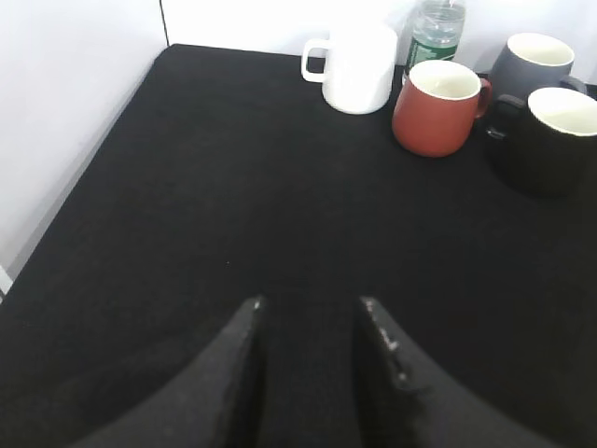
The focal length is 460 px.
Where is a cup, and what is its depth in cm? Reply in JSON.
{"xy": [442, 98], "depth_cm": 46.9}
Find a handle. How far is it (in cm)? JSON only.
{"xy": [508, 103], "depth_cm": 49.1}
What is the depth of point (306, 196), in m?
0.469
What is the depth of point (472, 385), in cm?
34.2
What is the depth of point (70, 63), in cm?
48.3
